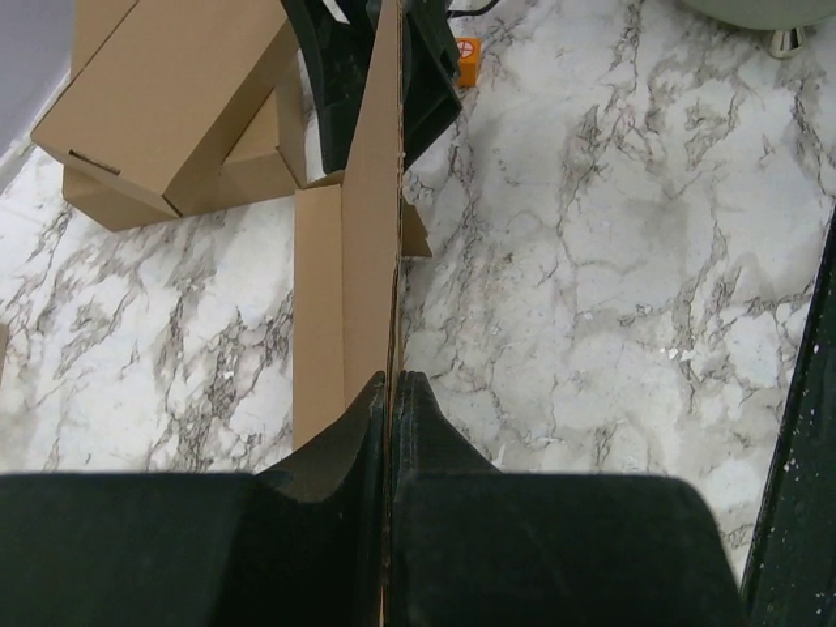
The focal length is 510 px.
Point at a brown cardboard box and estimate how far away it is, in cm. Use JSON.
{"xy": [149, 118], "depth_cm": 37.9}
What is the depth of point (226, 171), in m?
0.411
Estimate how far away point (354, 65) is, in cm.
32.0
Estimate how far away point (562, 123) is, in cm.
45.5
